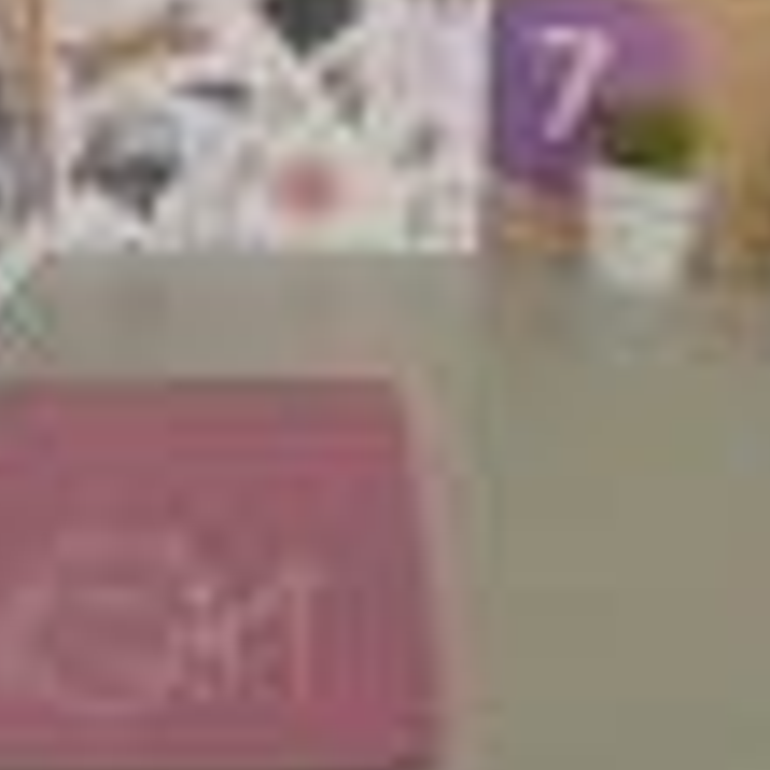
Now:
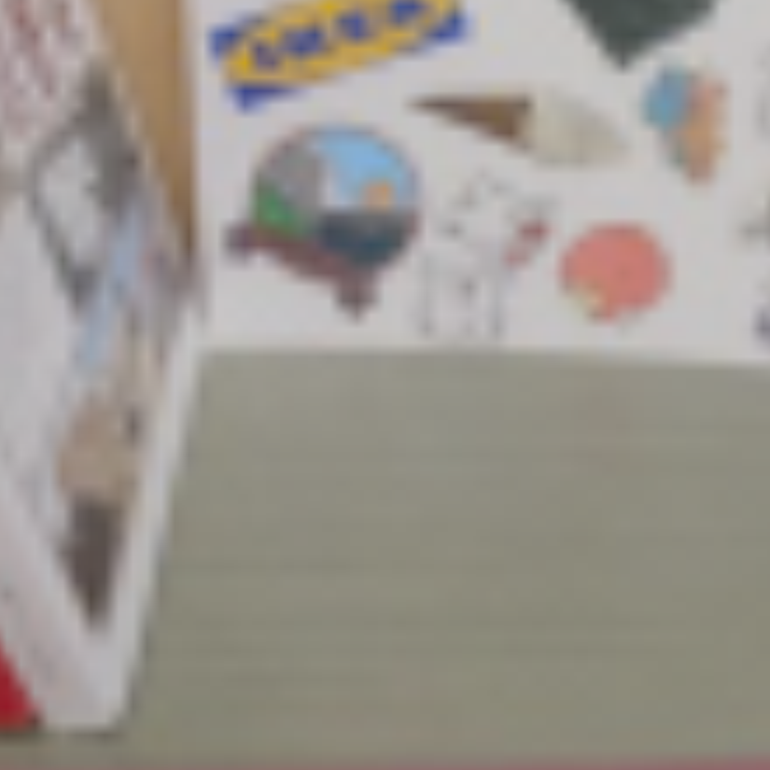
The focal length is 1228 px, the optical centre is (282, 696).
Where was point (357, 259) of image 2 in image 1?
[146, 185]
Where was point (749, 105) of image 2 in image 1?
[387, 75]
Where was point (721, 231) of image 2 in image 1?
[375, 158]
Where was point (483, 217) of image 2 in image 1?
[222, 156]
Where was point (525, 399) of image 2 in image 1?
[243, 262]
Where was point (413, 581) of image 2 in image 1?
[139, 324]
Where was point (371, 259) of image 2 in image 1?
[154, 185]
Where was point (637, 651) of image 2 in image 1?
[262, 346]
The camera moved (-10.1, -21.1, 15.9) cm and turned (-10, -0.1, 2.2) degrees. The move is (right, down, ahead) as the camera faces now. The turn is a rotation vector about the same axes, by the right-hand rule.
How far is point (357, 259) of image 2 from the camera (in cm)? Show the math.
Same point in image 1: (146, 185)
Lens distortion: too large to triangulate
Depth by eye: about 35.7 cm
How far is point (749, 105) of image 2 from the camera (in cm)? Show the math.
Same point in image 1: (387, 75)
Lens distortion: too large to triangulate
Depth by eye: about 31.5 cm
